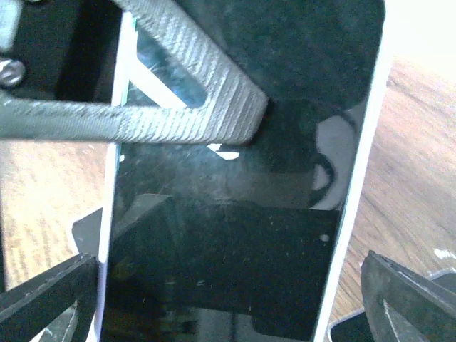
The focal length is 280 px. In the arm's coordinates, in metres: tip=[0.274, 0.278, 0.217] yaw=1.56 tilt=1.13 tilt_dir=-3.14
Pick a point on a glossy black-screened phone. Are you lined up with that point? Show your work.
Glossy black-screened phone: pixel (236, 236)
Going straight down, the gripper lands at: (231, 271)
Error right in the image ≈ 0.002 m
Error up in the image ≈ 0.005 m
Image right, in the arm's axes = (cos(yaw), sin(yaw)) = (cos(1.56), sin(1.56)) = (0.011, 1.000)
Image up, in the arm's axes = (-sin(yaw), cos(yaw)) = (-1.000, 0.011)
Move = error right × image right + error up × image up = 0.002 × (0.011, 1.000) + 0.005 × (-1.000, 0.011) = (-0.005, 0.002) m
New position = tip + move = (0.274, 0.278) + (-0.005, 0.002) = (0.269, 0.280) m
Length of the move = √((-0.005)² + 0.002²) = 0.005 m
Lined up (within 0.02 m)? 0.005 < 0.02, so yes
